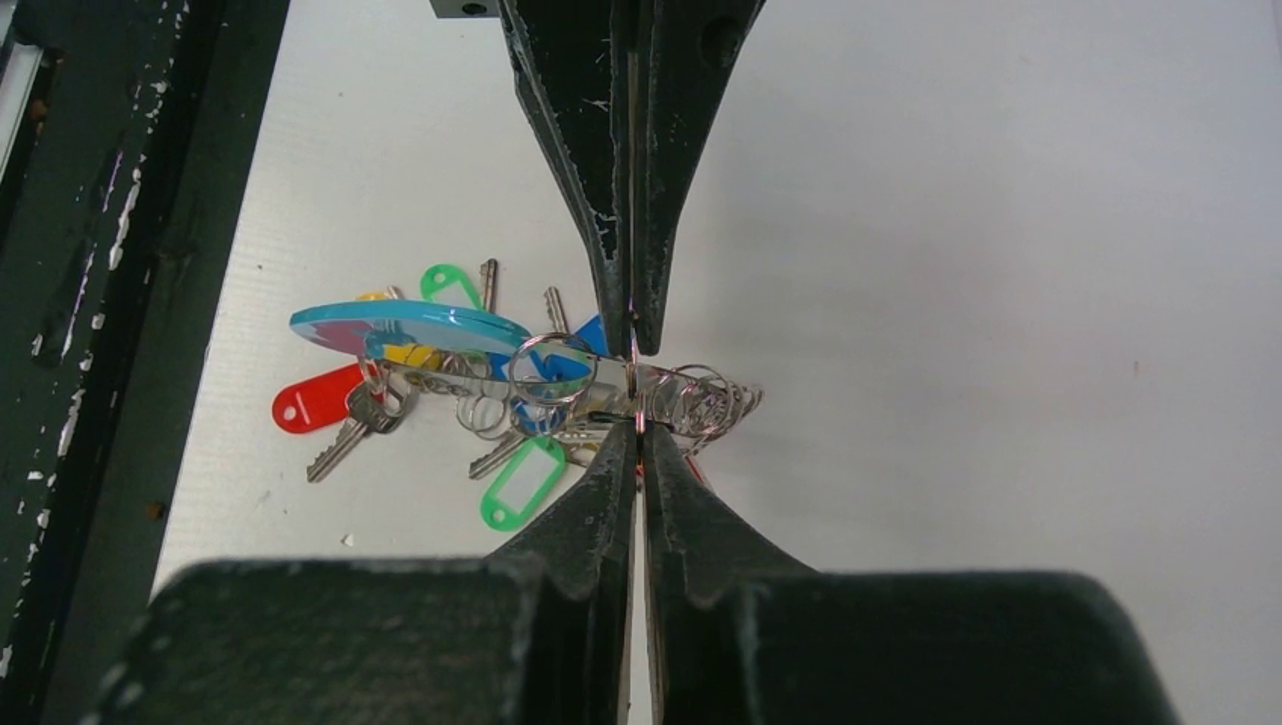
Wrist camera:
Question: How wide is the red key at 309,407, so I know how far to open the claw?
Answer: About 2.2 centimeters across.

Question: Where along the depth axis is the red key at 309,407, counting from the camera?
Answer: I'd say 28.7 centimeters.

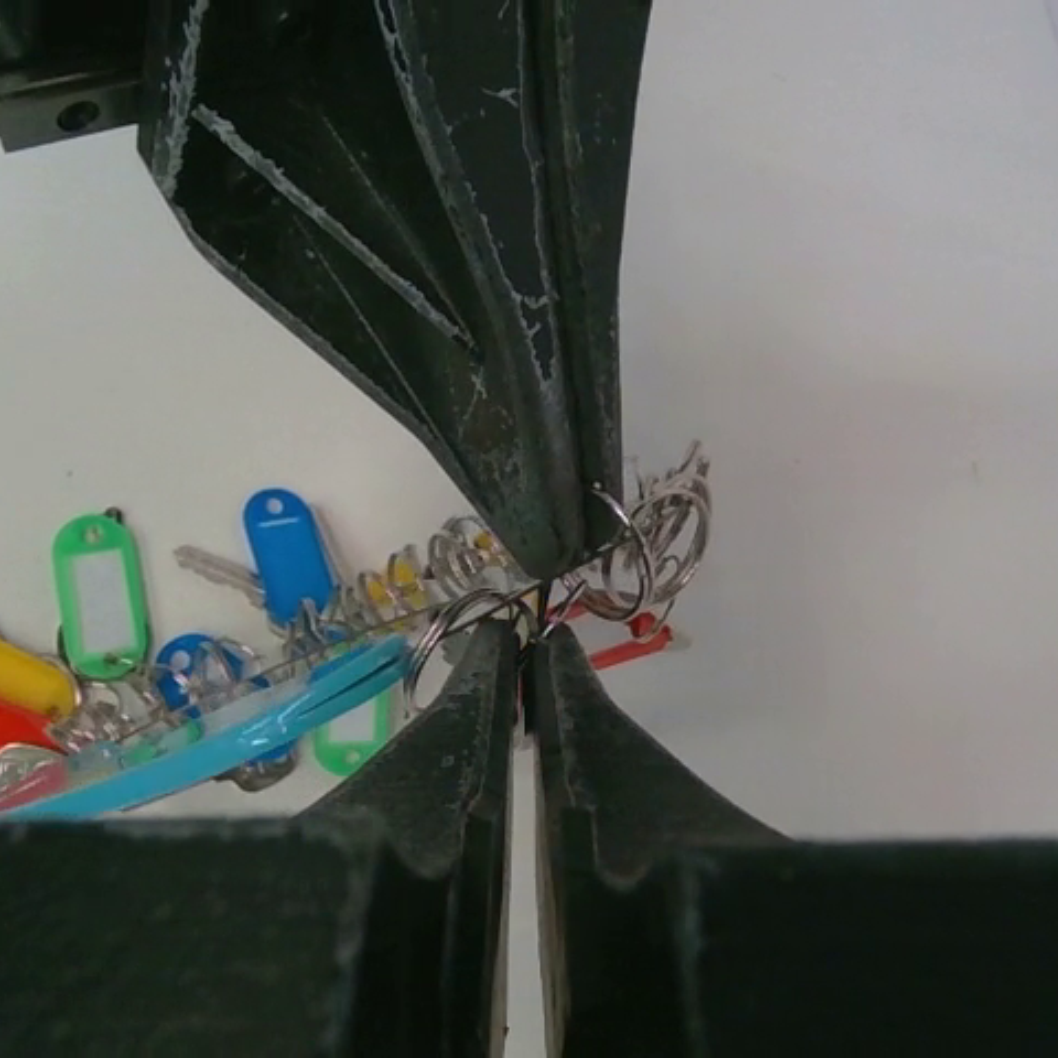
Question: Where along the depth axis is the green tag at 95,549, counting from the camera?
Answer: I'd say 28.3 centimeters.

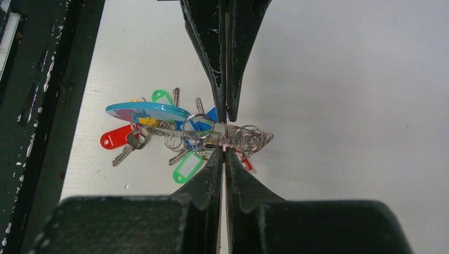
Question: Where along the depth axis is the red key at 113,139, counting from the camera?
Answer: I'd say 28.6 centimeters.

